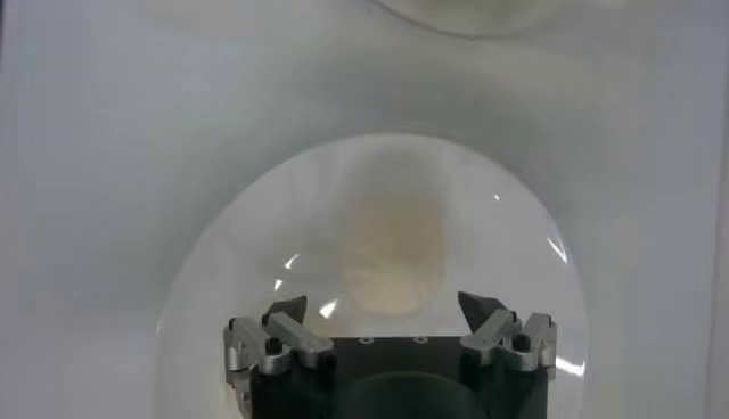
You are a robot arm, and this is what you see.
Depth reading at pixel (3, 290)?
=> 22.1 centimeters.
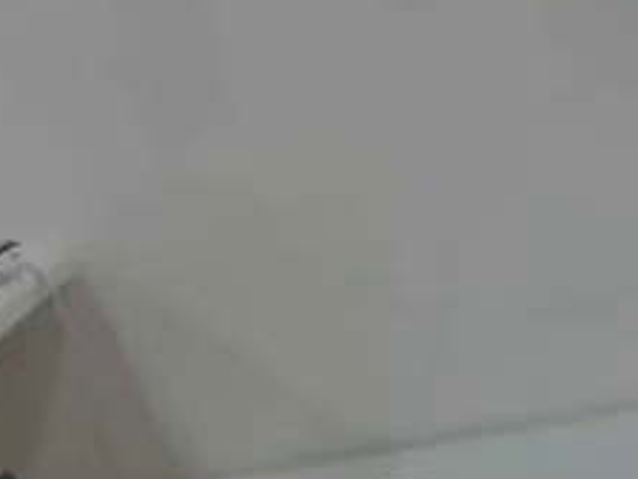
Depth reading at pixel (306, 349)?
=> 70.9 centimeters.
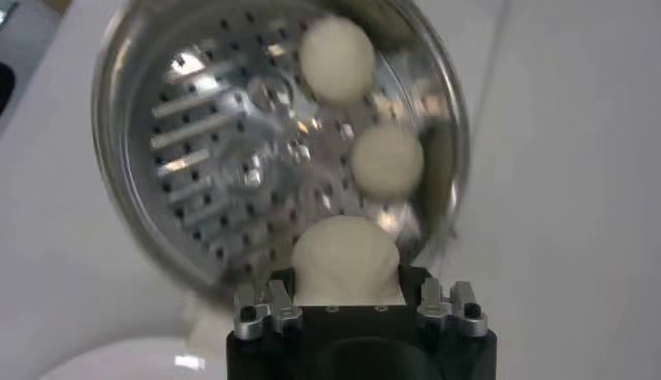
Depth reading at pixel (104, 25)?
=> 40.4 centimeters.
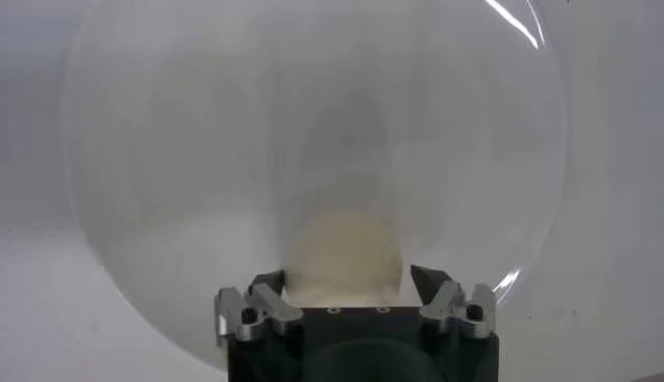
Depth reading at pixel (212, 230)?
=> 22.1 centimeters.
